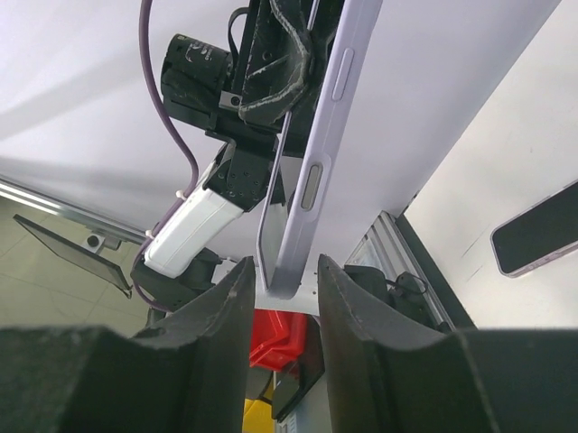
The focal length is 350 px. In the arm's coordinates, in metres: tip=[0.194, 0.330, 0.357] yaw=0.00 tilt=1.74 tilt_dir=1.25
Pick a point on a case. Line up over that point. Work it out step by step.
Case: pixel (339, 81)
Going straight down, the gripper lands at: (286, 262)
Gap right in the image: about 0.072 m
Gap up in the image: about 0.004 m
Image right, in the arm's axes = (cos(yaw), sin(yaw)) = (cos(0.00), sin(0.00)) = (1.000, 0.000)
Image up, in the arm's axes = (-sin(yaw), cos(yaw)) = (0.000, 1.000)
Move = gap right * image right + gap up * image up = 0.072 * (1.000, 0.000) + 0.004 * (0.000, 1.000) = (0.072, 0.004) m
Target = tip + move = (0.194, 0.330) + (0.072, 0.004) = (0.266, 0.334) m
Distance to move = sqrt(0.072^2 + 0.004^2) = 0.072 m
Lined up before moving (within 0.02 m)? 0.072 >= 0.02, so no
